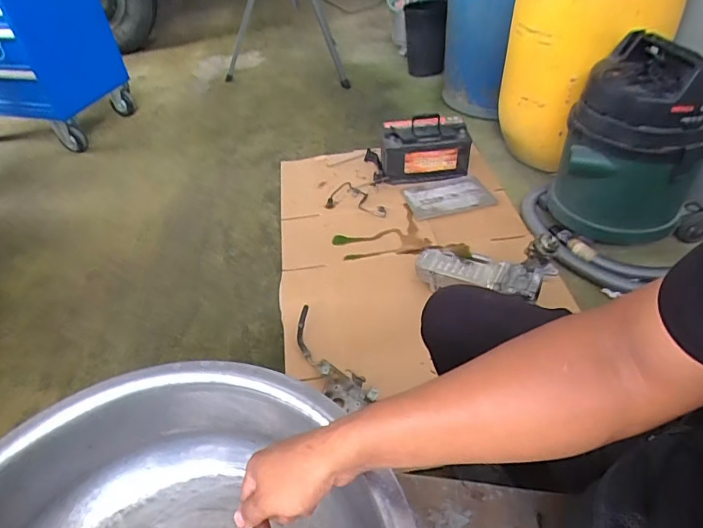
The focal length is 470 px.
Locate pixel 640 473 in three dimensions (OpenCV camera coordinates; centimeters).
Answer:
(24.8, 18.0, 40.4)

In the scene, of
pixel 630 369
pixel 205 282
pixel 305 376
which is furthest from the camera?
pixel 205 282

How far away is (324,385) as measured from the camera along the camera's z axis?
3.647 ft

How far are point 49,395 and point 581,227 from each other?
147.2 centimetres

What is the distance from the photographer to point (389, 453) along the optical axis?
39.2cm

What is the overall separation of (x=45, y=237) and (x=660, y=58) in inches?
76.04

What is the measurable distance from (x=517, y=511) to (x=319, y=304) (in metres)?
0.794

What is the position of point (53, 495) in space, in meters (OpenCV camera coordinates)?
(-0.348, 0.270, 0.550)

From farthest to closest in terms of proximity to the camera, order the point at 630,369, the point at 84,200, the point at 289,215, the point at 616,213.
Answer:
the point at 84,200 → the point at 289,215 → the point at 616,213 → the point at 630,369

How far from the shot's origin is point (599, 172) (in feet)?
4.021

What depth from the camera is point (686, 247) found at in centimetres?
135.2

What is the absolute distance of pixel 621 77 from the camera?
116.9cm

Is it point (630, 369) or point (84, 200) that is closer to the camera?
point (630, 369)

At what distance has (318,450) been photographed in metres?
0.393

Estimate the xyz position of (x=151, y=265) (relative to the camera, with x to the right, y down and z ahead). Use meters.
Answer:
(-0.637, 0.006, 1.499)

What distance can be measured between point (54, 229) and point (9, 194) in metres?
0.416

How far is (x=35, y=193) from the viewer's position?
183.1 centimetres

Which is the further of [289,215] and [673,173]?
[289,215]

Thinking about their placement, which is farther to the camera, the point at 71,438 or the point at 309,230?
the point at 309,230

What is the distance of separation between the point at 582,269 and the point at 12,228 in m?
1.890

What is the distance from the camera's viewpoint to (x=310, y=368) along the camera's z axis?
45.19 inches

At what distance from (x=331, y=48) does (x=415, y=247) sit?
5.108 ft

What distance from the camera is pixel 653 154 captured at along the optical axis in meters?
1.155
